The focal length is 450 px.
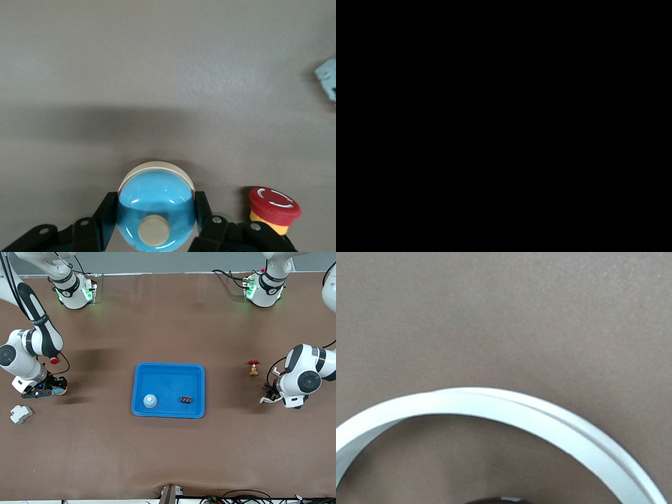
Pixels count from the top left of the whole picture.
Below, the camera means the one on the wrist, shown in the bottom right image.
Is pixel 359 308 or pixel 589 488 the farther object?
pixel 359 308

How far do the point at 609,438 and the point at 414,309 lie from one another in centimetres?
8.6

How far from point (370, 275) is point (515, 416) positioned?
83 mm

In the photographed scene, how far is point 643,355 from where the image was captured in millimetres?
151

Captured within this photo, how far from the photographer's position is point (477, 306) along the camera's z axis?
0.166 metres

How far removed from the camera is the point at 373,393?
18.1 cm

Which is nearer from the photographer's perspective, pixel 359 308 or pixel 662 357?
pixel 662 357

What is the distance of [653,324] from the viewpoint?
0.149 m

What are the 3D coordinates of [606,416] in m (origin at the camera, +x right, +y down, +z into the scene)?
(0.035, 0.013, 0.155)

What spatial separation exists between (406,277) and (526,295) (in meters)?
0.046

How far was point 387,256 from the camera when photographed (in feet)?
0.572

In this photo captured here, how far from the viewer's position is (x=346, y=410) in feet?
0.607

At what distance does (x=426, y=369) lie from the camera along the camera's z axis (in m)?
0.173

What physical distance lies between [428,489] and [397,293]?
3.03 inches

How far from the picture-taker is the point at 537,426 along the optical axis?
13.8cm

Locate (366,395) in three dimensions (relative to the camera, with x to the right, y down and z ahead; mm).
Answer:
(-55, 7, 182)

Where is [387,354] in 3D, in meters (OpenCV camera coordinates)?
(-0.045, -0.009, 0.177)

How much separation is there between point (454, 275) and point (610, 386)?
0.068 metres

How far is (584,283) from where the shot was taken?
0.507 ft
